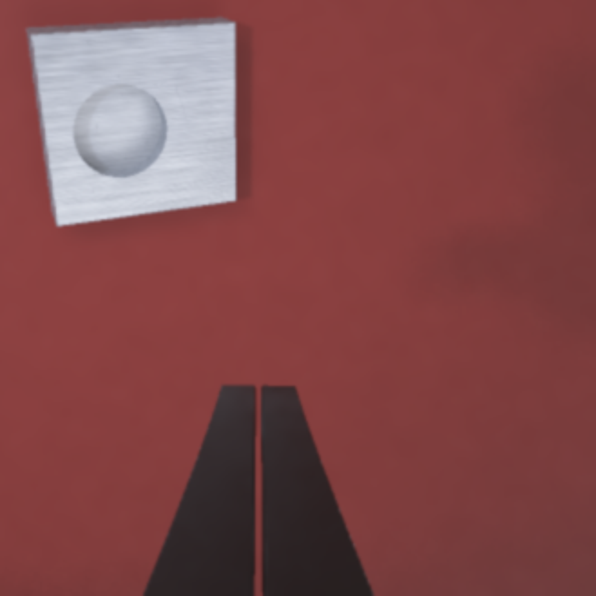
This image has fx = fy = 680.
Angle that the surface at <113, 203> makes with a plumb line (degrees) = 90
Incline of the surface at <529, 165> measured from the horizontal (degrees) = 0
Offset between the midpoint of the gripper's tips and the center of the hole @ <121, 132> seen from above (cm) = 1.3
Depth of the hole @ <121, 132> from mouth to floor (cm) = 0.9
